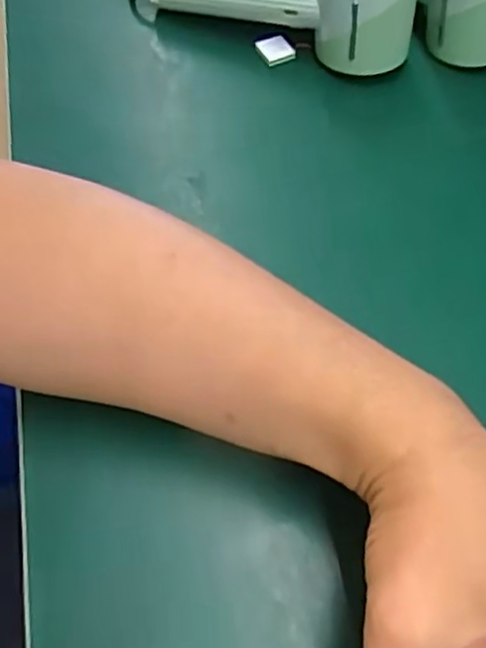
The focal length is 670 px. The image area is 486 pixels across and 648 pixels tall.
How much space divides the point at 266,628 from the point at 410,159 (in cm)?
29.5

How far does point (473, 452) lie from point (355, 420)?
0.137 ft

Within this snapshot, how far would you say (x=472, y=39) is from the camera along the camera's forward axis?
0.433 m

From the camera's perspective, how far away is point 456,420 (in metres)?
0.239

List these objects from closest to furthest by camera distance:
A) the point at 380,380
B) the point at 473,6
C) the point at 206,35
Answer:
the point at 380,380, the point at 473,6, the point at 206,35

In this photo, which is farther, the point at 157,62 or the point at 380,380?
the point at 157,62

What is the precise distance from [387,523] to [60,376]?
0.484 feet

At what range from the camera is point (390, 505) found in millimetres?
230

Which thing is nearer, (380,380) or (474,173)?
(380,380)

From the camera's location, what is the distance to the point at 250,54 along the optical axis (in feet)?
1.500

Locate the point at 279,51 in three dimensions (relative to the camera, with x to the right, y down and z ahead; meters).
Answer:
(0.025, -0.185, 0.460)

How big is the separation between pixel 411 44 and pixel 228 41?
12.4 centimetres

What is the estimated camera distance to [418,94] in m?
0.445

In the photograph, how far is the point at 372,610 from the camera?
8.20 inches

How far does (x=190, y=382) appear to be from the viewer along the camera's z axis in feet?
0.859

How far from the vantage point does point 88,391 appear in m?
0.298

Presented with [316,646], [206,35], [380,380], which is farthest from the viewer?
[206,35]

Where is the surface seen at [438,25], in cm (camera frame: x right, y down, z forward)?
(13.0, -19.7, 44.4)

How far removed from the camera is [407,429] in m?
0.232

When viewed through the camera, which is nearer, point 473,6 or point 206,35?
point 473,6

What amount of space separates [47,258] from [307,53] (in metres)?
0.274

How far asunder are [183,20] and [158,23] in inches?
0.84

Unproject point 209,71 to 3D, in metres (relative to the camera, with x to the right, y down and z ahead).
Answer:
(-0.021, -0.166, 0.447)
